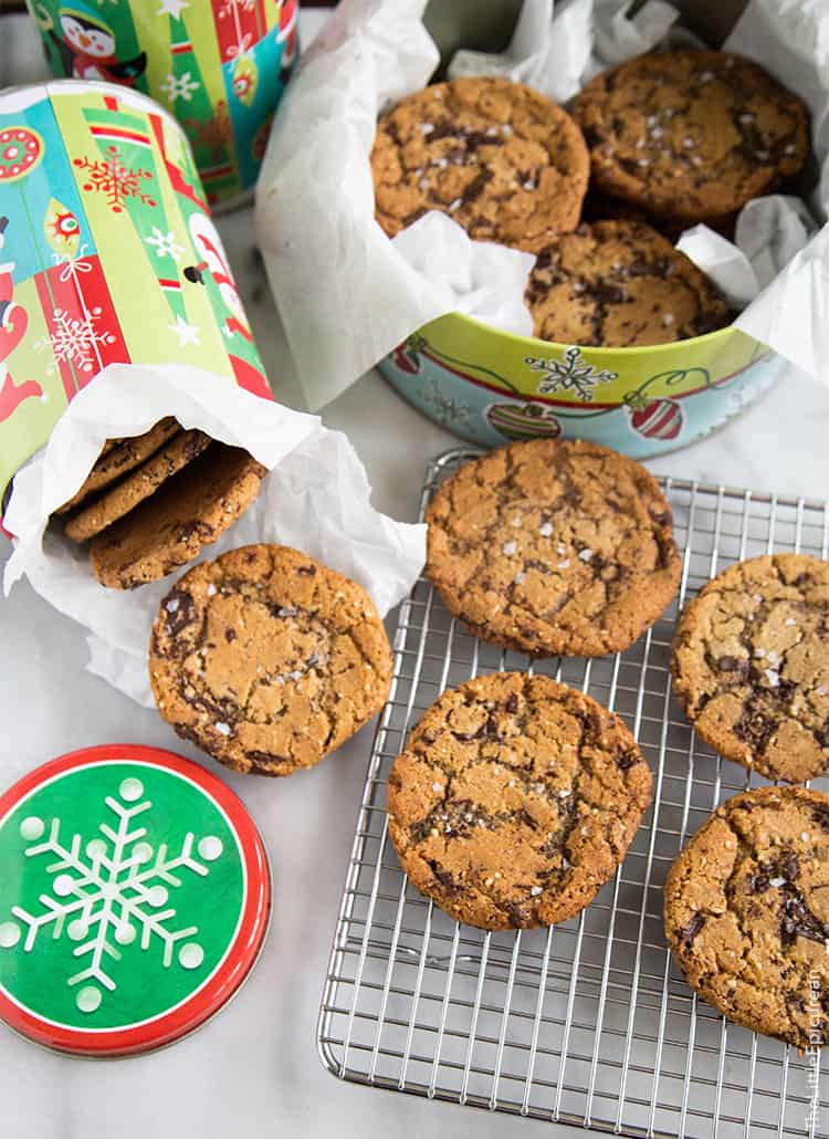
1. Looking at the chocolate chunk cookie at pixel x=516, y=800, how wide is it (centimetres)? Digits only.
9.4
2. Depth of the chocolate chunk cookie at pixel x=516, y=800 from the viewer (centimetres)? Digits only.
68.6
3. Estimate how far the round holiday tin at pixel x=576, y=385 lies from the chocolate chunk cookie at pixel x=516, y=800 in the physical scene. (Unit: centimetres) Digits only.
16.1
